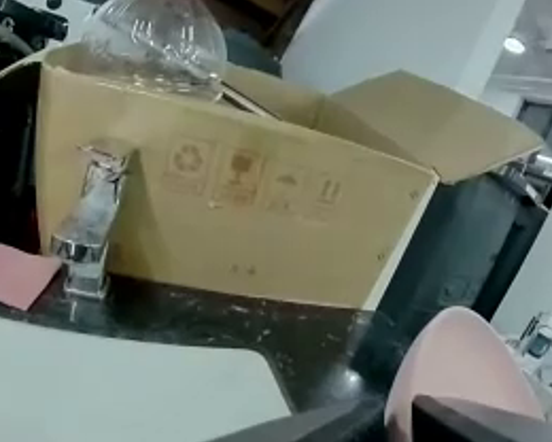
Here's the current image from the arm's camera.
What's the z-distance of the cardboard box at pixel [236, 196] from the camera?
16.5 in
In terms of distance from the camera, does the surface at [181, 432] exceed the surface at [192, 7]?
Nope
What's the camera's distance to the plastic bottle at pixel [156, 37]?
18.1 in
